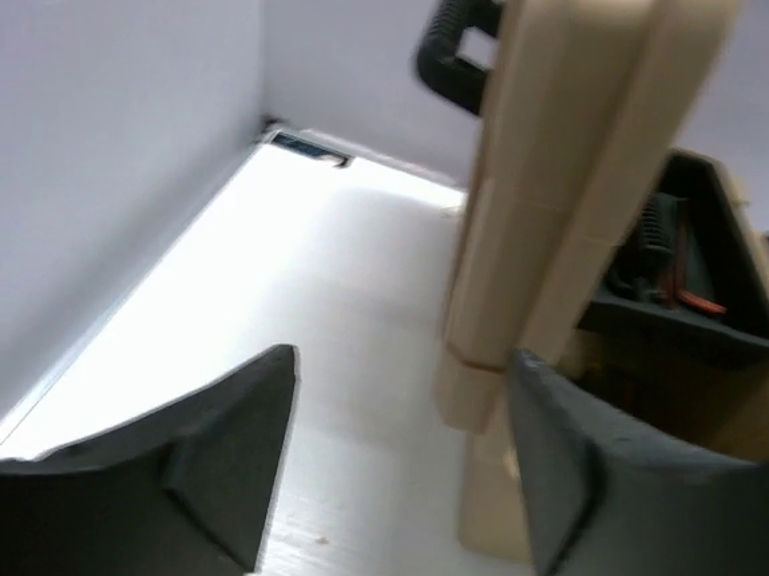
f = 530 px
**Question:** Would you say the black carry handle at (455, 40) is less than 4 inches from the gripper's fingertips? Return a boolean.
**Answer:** false

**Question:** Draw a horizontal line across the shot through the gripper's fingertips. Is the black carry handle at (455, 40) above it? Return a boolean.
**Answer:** True.

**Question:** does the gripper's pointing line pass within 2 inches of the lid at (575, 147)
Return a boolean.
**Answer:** false

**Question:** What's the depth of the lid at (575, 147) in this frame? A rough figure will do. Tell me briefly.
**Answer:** Looks like 6 inches.

